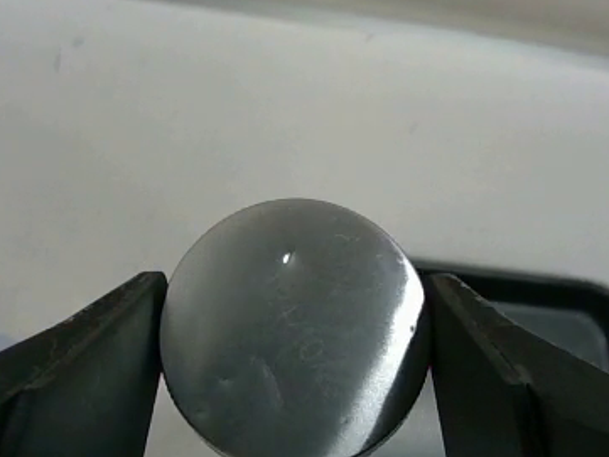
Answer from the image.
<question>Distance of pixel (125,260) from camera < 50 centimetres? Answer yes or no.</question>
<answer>yes</answer>
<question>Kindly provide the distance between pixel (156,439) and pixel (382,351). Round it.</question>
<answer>28 centimetres</answer>
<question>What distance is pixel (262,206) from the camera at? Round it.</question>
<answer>15 centimetres</answer>
